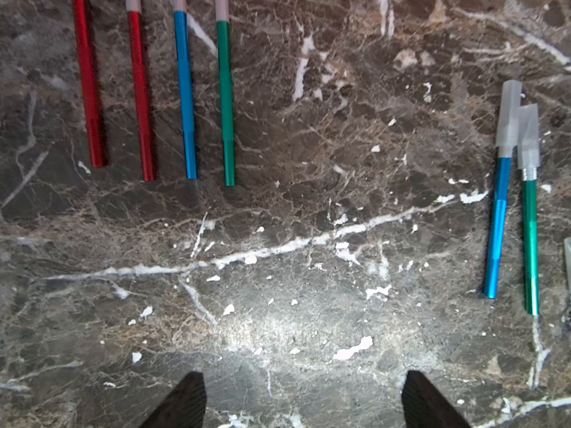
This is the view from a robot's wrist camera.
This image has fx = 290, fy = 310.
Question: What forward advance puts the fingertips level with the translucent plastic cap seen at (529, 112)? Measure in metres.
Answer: 0.146 m forward.

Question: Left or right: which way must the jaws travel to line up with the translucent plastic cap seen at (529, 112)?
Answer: My answer: right.

